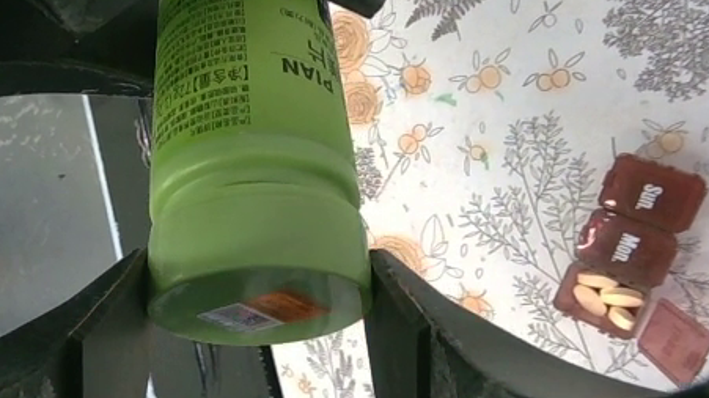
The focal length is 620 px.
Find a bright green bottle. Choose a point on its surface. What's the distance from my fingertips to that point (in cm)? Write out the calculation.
Where the fingertips would meet: pixel (256, 268), depth: about 14.9 cm
Bright green bottle: pixel (260, 260), depth: about 11.5 cm
Forward = object depth - fingertip depth = 11.5 - 14.9 = -3.4 cm
Right of the fingertips: about 0.1 cm
Down from the fingertips: about -0.6 cm
Total distance = sqrt(forward^2 + right^2 + down^2) = sqrt((-3.4)^2 + 0.1^2 + (-0.6)^2) = 3.5 cm
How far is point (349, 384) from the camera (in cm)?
41.0
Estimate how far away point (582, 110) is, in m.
0.320
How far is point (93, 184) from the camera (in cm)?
54.1
